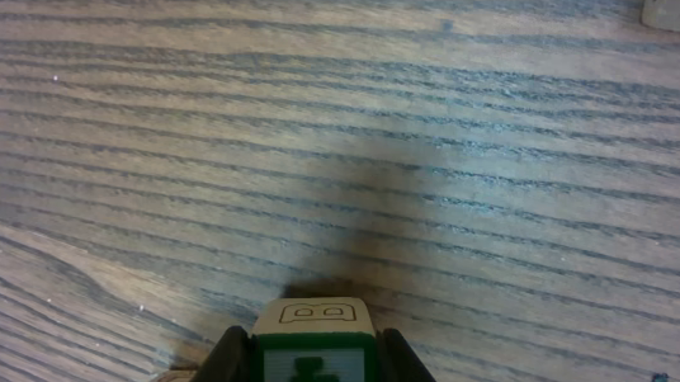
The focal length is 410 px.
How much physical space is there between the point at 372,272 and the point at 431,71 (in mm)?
64

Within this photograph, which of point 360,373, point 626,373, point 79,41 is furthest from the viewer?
point 79,41

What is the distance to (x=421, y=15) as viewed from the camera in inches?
5.07

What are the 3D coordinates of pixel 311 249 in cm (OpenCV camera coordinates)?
(-0.9, 1.8, 12.9)

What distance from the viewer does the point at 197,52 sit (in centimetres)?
13.6

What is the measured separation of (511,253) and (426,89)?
5.5cm

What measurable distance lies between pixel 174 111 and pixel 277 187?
0.144 ft

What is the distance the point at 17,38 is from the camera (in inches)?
5.69

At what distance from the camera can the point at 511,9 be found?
0.413ft

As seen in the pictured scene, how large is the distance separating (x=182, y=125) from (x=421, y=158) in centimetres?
7.9

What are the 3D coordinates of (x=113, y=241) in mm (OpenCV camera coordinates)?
(-77, 17, 136)

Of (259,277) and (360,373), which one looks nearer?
(360,373)

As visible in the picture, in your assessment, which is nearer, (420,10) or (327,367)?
(327,367)

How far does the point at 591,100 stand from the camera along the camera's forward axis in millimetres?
122

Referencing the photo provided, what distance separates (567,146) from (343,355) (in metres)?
0.090

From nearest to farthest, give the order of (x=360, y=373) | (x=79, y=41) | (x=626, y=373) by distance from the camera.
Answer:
(x=360, y=373), (x=626, y=373), (x=79, y=41)

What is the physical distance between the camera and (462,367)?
122mm

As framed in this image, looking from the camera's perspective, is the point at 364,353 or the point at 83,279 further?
the point at 83,279

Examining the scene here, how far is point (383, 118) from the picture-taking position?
128 mm

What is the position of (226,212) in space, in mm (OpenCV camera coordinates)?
(-37, 7, 132)

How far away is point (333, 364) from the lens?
83 millimetres

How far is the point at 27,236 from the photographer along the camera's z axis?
0.140 metres

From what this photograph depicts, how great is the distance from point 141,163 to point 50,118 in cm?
3.9
